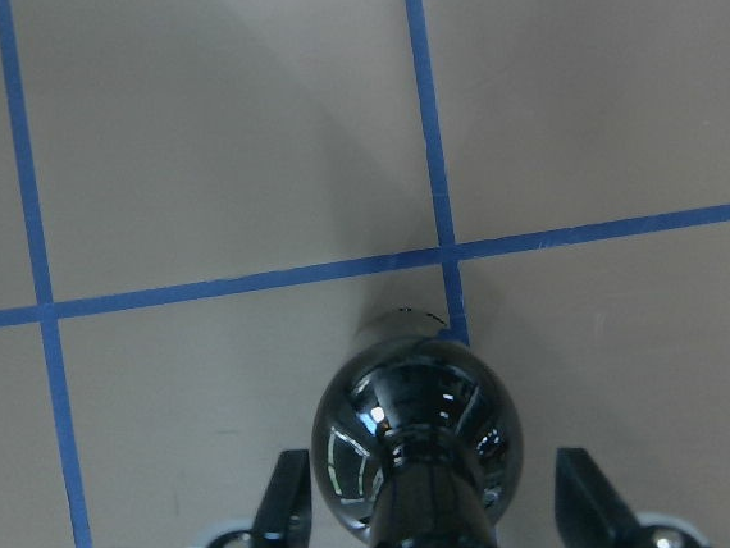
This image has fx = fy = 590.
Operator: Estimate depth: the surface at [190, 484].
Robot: Its depth is about 14.1 inches.
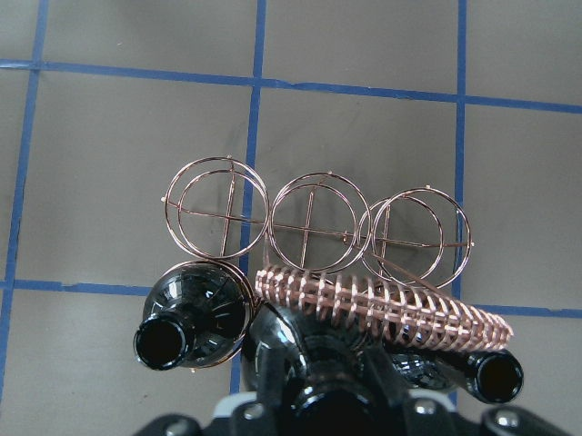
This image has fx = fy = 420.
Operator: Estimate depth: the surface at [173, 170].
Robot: Its depth is about 18.1 inches.
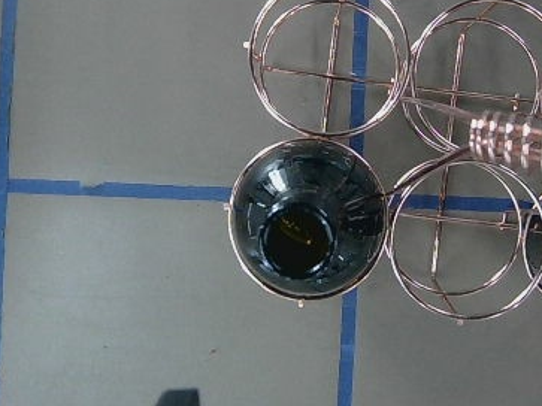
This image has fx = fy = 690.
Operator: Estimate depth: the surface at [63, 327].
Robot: Its depth is about 20.0 inches.
